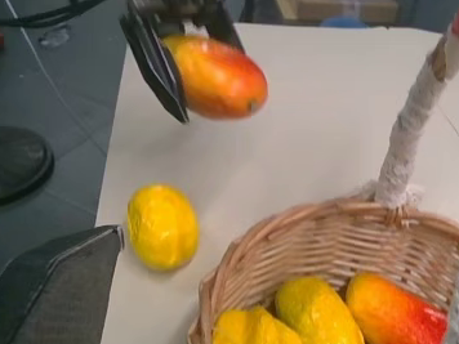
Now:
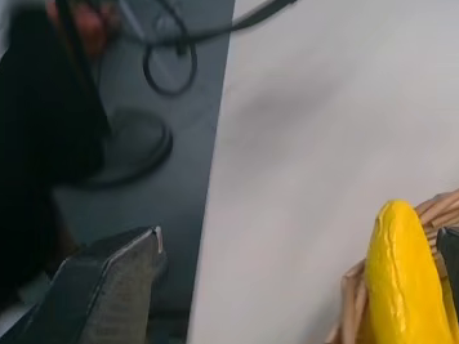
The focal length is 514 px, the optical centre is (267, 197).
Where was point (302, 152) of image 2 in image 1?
[176, 175]
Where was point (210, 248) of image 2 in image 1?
hidden
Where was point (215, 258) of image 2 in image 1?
hidden
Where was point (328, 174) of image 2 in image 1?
[196, 194]
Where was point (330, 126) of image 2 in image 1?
[201, 154]
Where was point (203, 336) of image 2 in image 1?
hidden
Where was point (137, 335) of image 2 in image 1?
on the gripper
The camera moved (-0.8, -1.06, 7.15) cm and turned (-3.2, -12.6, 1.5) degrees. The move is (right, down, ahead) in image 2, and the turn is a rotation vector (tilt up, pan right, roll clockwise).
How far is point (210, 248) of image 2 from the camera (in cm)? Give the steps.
Same point in image 1: hidden, so can't triangulate
Estimated depth ≈ 35.1 cm
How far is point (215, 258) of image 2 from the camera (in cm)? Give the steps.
Same point in image 1: hidden, so can't triangulate
Estimated depth ≈ 34.5 cm
